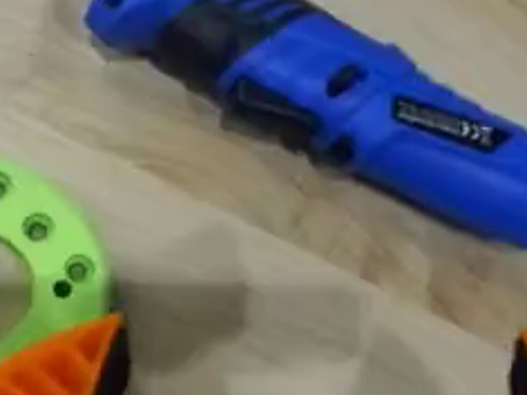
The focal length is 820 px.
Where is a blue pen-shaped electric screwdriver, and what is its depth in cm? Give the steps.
Location: (295, 74)
Opposite edges: (328, 161), (389, 45)
Size in the image = √((389 - 328)² + (161 - 45)²) = 131 px
Real size ≈ 4.7 cm
Distance = focal length · real size / size in the image = 820 · 4.7 / 131 = 29.4 cm
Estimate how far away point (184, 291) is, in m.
0.309
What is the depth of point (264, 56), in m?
0.283
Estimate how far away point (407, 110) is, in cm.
29.4
